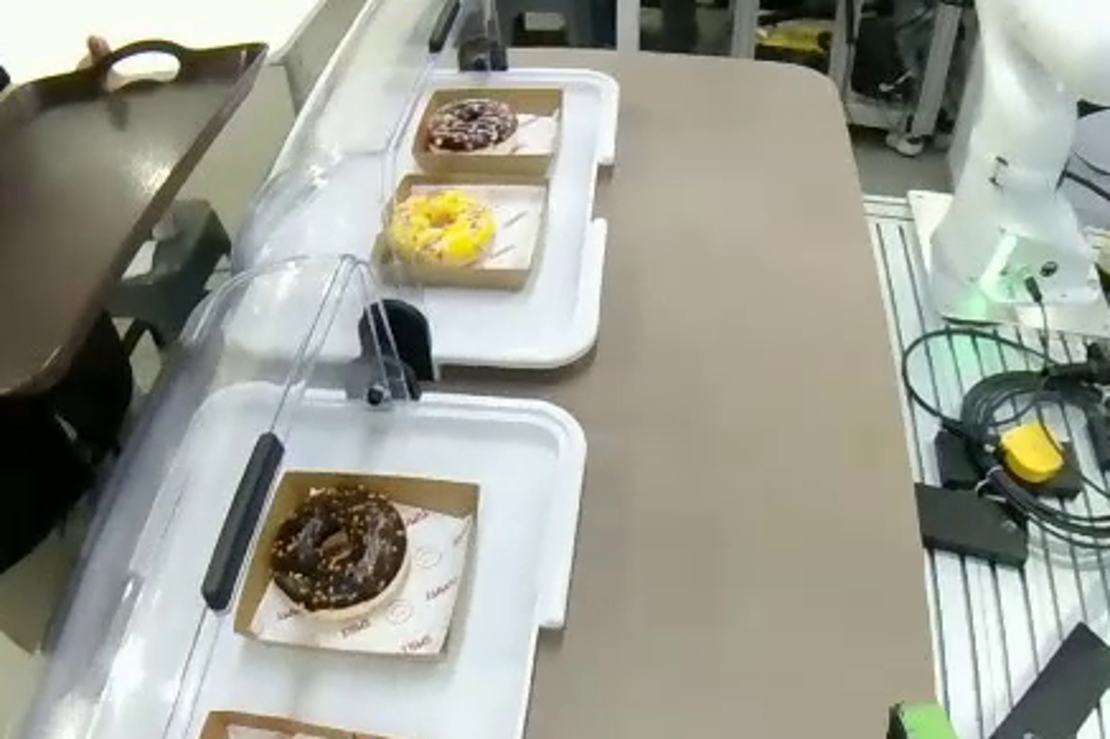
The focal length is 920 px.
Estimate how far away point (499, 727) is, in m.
0.543
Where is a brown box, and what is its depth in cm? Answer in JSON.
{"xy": [534, 100], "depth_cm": 93.2}
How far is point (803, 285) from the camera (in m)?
0.784
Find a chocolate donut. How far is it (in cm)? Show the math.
Position in the image: (341, 544)
Endpoints: (292, 599), (387, 504)
Size in the image = √((387 − 292)² + (599 − 504)²) = 134 px
True size ≈ 9.0 cm
Distance from the camera = focal length × true size ÷ size in the image = 920 × 9.0 ÷ 134 = 61.8 cm
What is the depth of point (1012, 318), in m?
0.943
